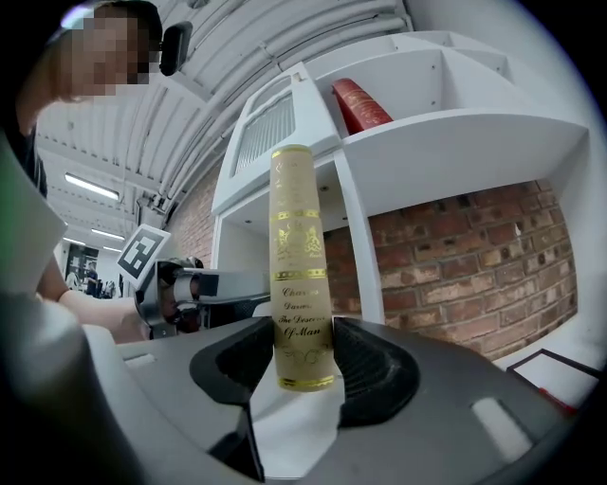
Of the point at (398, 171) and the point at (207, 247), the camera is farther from the point at (207, 247).
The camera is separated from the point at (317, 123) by 176 mm.
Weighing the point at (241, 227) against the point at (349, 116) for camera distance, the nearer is the point at (349, 116).
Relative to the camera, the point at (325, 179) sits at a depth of 203 mm.
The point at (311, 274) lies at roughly 96 mm from the camera.
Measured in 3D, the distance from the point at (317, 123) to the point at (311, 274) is 217 mm.
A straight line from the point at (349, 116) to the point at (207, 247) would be 1167 mm long.
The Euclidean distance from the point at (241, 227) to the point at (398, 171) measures 348 mm.
